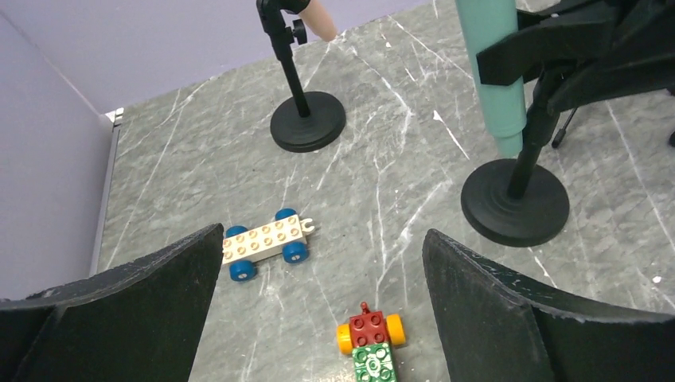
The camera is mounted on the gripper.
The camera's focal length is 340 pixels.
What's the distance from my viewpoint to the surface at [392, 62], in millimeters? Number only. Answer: 568
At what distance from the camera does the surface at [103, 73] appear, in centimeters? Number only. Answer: 60.6
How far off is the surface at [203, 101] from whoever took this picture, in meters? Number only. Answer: 0.612
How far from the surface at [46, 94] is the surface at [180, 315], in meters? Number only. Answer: 0.621
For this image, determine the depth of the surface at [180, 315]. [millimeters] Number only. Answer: 108
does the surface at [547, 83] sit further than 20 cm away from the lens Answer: Yes
